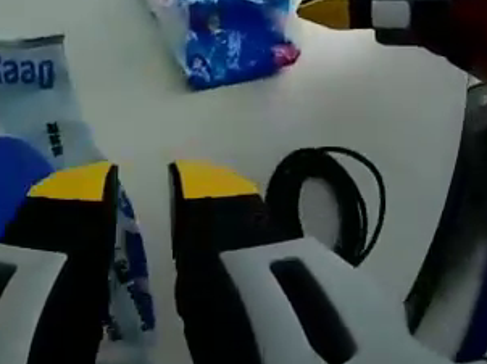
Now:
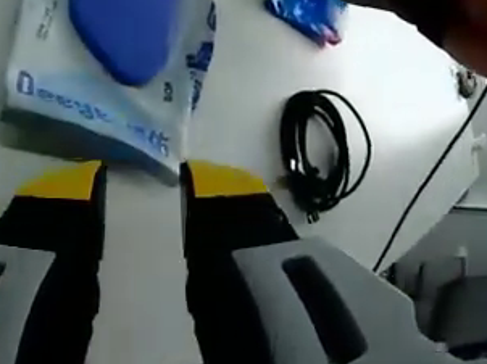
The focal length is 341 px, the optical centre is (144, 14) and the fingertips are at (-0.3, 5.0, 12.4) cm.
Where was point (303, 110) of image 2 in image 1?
[296, 178]
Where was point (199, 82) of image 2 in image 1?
[144, 294]
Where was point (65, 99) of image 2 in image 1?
out of view
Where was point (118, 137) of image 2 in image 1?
out of view
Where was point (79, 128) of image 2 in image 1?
out of view
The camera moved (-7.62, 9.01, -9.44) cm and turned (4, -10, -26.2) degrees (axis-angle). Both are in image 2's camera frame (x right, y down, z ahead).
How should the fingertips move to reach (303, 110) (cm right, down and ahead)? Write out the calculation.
In image 1: (296, 178)
Lens distortion: too large to triangulate
Depth ≈ 25.4 cm
Right of the camera ≈ 13.3 cm
Down from the camera ≈ 8.0 cm
Offset = (right, down, depth) - fingertips = (13.3, 8.0, 25.4) - (-0.3, 5.0, 12.4) = (13.6, 3.0, 13.0) cm
Between the fingers? no
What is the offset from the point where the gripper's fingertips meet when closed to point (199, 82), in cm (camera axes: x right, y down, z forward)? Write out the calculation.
In image 1: (144, 294)
Lens distortion: too large to triangulate
Depth ≈ 21.1 cm
Right of the camera = (x - centre x) × depth / focal length = (199 - 144) × 21.1 / 341 = 3.4 cm
Down from the camera = (y - centre y) × depth / focal length = (82 - 14) × 21.1 / 341 = 4.2 cm
Offset = (right, down, depth) - fingertips = (3.4, 4.2, 21.1) - (-0.3, 5.0, 12.4) = (3.7, -0.8, 8.7) cm
Between the fingers? no
